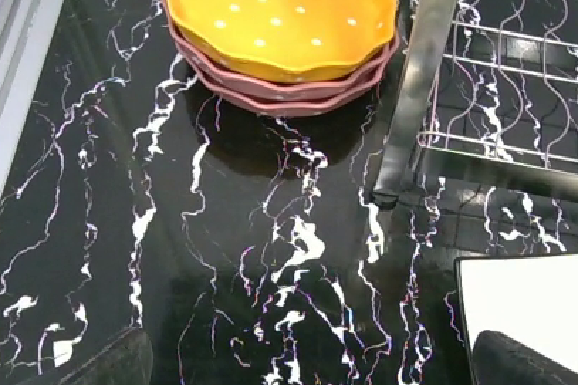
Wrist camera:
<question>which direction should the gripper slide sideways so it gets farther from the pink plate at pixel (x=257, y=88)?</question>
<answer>right</answer>
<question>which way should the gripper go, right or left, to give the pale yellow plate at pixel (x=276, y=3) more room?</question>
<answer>right</answer>
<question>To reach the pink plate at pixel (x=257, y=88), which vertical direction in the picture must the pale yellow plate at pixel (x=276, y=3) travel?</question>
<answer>down</answer>
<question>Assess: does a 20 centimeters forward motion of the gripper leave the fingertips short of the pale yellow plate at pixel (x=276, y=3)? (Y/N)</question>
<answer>Y.</answer>
